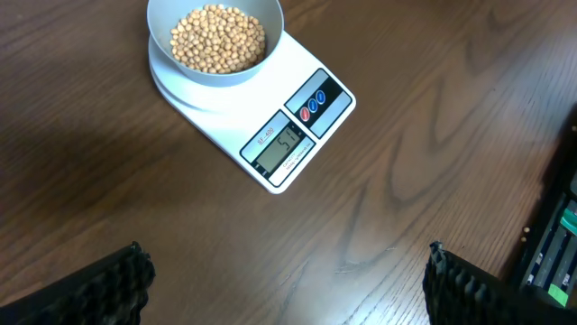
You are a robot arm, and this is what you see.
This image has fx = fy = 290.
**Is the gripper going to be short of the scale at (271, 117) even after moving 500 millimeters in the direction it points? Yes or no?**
No

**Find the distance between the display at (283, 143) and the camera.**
315 millimeters

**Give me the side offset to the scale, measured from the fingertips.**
Left 20 millimeters

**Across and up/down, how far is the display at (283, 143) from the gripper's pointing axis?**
Left 7 millimeters / down 48 millimeters

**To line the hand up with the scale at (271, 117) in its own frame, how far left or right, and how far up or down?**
Left 20 millimeters / down 23 millimeters

